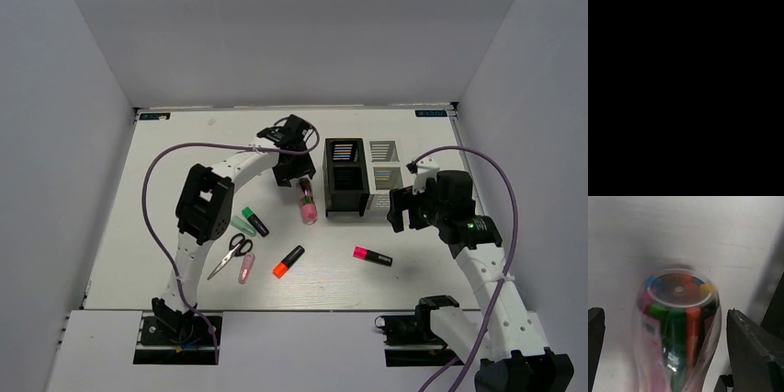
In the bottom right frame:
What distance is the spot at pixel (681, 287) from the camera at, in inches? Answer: 6.1 in
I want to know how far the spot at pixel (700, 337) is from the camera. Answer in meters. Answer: 0.155 m
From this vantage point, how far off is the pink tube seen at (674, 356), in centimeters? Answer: 15.5 cm
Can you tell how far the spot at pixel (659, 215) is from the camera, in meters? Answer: 0.159 m
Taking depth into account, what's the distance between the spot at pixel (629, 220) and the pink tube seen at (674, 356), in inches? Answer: 2.9 in
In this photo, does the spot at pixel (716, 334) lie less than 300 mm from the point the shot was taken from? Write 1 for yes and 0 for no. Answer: 1
